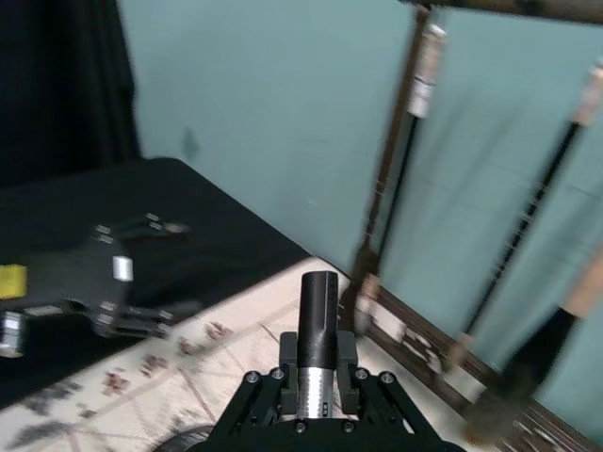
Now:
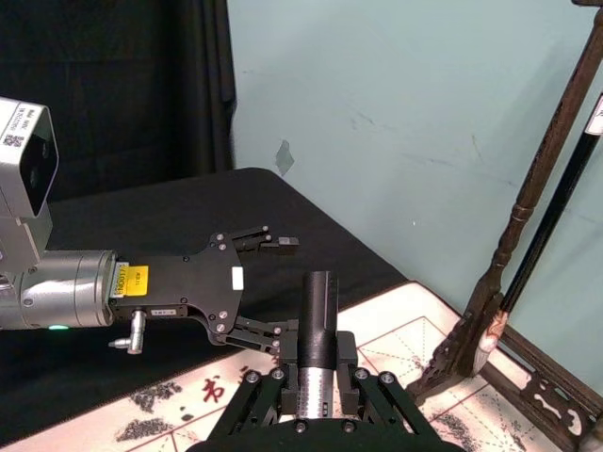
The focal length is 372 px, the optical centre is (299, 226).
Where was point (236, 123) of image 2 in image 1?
[140, 112]
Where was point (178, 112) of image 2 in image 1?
[71, 100]
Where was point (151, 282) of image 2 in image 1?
[29, 281]
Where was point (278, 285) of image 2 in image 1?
[184, 273]
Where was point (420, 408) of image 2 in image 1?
hidden
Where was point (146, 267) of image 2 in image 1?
[22, 268]
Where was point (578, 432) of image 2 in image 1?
[435, 368]
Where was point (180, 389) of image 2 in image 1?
[79, 387]
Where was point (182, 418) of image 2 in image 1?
[82, 416]
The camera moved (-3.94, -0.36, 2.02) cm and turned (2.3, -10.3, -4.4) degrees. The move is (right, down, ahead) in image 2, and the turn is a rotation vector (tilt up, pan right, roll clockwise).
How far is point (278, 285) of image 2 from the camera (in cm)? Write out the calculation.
In image 1: (184, 273)
Lens distortion: small
Corrected for the turn = (184, 273) rotated by (-2.3, 10.3, 4.4) degrees = (250, 280)
Shift in x = 250 - 278 = -28 px
Pixels from centre = 250 - 299 = -49 px
Depth = (focal length * move right - pixels from centre * move ahead) / shift = (372 * (-3.94) - (-49) * 2.02) / (-28) = (-1465.68 - (-98.98)) / (-28) = -1366.7 / (-28) = 48.8 cm
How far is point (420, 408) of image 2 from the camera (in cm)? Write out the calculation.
In image 1: hidden, so can't triangulate
Depth by eye: about 34.8 cm
